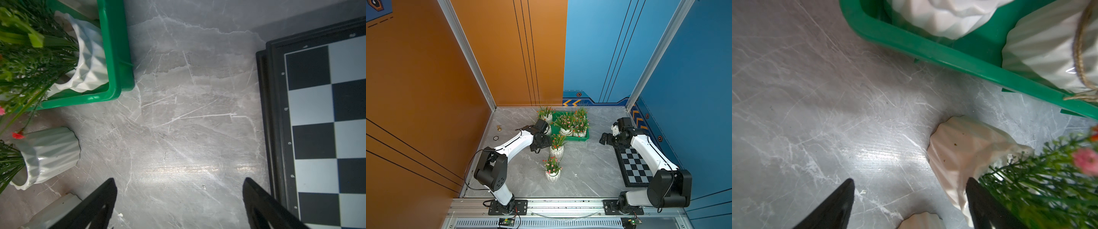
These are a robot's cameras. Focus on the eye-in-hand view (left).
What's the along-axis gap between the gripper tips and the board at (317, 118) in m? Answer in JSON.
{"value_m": 0.054}

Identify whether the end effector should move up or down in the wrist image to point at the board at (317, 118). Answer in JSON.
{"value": "up"}

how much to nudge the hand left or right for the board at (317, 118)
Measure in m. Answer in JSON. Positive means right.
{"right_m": 0.141}

